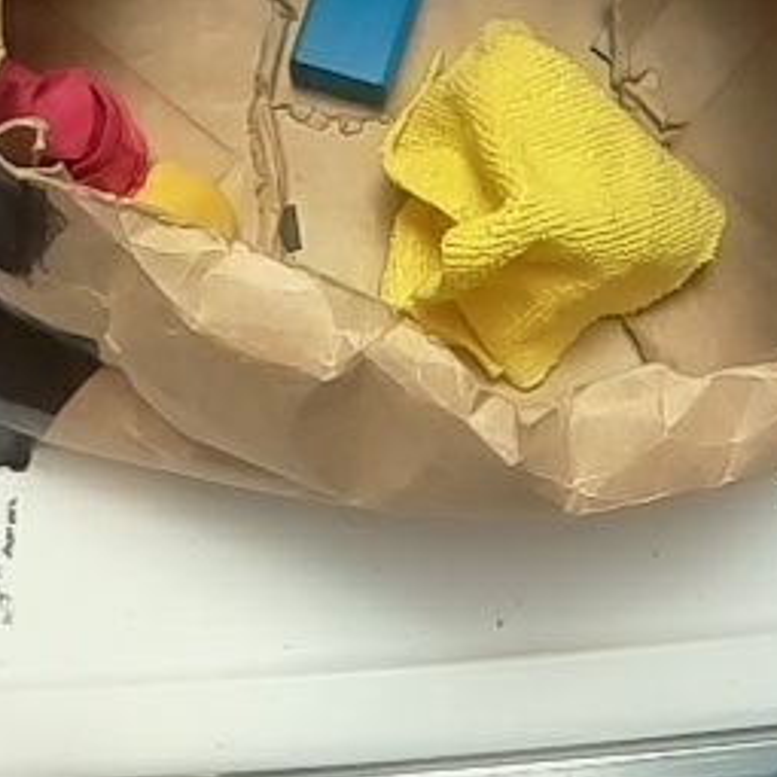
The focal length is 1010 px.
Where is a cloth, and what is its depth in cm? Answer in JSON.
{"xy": [543, 202], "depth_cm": 24.2}
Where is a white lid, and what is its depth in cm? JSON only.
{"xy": [412, 607], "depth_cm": 30.1}
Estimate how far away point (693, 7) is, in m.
0.303
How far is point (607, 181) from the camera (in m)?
0.251
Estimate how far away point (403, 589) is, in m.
0.302
